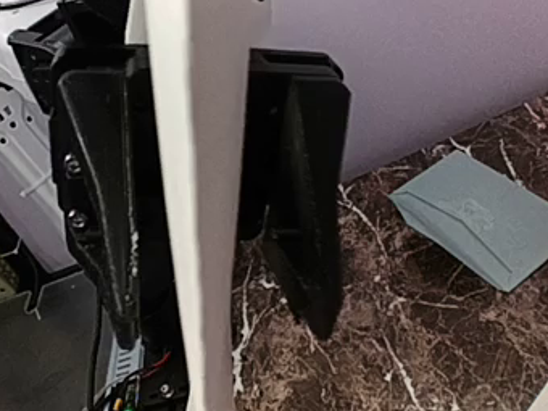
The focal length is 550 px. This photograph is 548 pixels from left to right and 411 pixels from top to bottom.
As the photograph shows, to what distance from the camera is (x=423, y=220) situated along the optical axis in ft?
2.000

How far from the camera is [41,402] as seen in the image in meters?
0.604

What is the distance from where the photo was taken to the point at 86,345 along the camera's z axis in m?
0.657

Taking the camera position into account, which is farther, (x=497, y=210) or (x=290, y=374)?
(x=497, y=210)

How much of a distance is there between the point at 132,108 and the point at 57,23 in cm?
19.2

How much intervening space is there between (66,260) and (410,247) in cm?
51.7

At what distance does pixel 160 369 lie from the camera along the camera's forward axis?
57.2 cm

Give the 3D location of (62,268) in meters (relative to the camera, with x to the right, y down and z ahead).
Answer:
(-0.327, 0.102, 0.814)

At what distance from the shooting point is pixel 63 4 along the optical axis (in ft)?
0.801

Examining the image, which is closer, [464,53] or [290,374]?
[290,374]

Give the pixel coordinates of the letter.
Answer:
(194,187)

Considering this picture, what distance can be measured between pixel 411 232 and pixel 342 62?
231 mm

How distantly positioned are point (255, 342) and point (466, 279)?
8.84 inches

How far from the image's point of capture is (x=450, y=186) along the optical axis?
2.072ft

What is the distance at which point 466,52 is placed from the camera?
689mm

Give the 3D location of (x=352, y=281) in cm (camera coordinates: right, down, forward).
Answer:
(8.4, 8.1, 58.6)

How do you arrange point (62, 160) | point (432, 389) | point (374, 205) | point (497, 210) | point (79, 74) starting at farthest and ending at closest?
point (374, 205) > point (497, 210) > point (432, 389) > point (62, 160) > point (79, 74)

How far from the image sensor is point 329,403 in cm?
47.9
